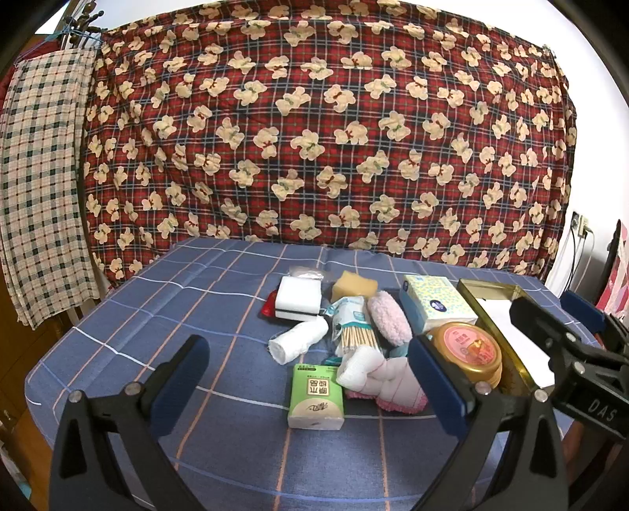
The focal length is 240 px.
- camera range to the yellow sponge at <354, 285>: 372 mm.
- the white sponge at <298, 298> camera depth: 291 mm.
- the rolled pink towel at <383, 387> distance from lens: 203 mm.
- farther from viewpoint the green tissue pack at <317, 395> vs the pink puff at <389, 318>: The pink puff.
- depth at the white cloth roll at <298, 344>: 262 mm.
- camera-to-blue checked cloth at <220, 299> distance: 368 mm.
